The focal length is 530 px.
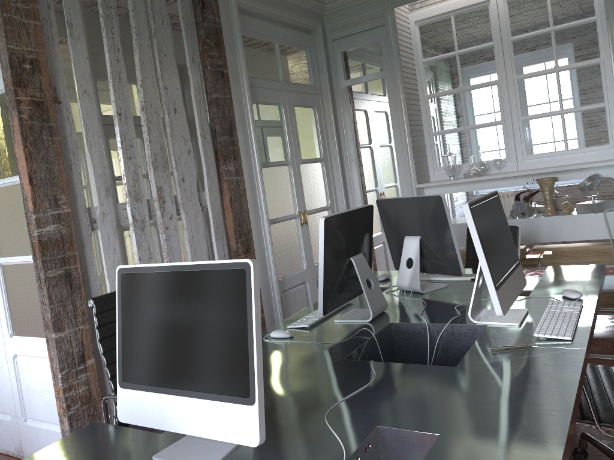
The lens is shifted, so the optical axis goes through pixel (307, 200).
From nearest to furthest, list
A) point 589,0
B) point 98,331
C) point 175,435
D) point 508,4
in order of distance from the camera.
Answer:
point 175,435
point 98,331
point 589,0
point 508,4

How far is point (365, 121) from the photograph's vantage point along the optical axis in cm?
533

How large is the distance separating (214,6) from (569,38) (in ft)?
8.66

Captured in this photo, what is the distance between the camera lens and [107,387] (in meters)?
2.54

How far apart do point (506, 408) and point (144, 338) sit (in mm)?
946

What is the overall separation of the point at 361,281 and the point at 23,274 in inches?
73.9

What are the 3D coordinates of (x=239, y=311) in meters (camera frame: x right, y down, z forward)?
(-0.16, 0.26, 1.23)

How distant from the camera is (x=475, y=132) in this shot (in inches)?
175

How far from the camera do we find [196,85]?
3276mm

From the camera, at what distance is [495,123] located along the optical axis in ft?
14.2

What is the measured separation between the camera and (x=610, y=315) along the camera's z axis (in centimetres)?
411

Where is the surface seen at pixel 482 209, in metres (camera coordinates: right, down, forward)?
(0.67, 0.03, 2.01)

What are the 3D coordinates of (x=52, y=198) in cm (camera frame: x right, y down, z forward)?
(-113, -1, 235)

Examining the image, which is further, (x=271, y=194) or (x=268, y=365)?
(x=271, y=194)

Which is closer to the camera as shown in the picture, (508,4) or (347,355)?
(347,355)

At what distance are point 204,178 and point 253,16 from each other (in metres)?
1.38

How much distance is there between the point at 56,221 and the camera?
2.36m

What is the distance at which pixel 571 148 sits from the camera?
4081mm

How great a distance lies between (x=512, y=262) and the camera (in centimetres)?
215

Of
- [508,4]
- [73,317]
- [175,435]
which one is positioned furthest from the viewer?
[508,4]

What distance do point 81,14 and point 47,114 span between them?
1.95 feet

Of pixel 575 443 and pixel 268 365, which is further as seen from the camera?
pixel 575 443

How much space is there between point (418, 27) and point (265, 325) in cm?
284
